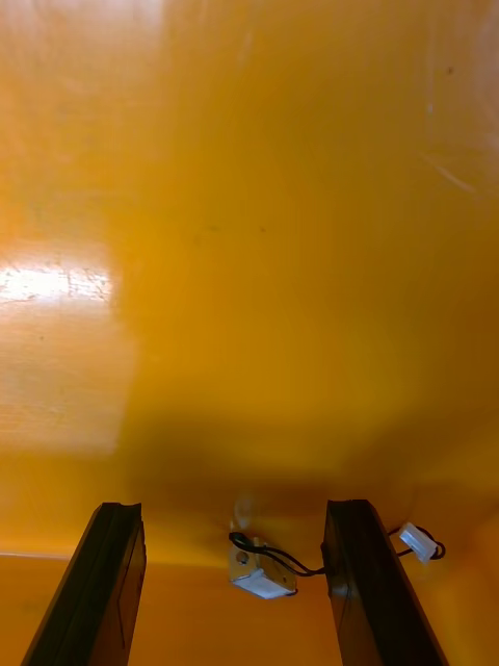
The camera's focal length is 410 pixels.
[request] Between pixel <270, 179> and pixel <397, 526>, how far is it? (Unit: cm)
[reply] Looks like 10.7 cm.
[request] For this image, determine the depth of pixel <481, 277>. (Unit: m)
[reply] Roughly 0.070 m.
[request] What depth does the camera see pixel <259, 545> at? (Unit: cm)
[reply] I'd estimate 11.6 cm.
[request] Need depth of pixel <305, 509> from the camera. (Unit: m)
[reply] 0.111 m or so.
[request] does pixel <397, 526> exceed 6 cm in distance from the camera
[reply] Yes.
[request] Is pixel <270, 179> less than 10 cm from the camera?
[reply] Yes.
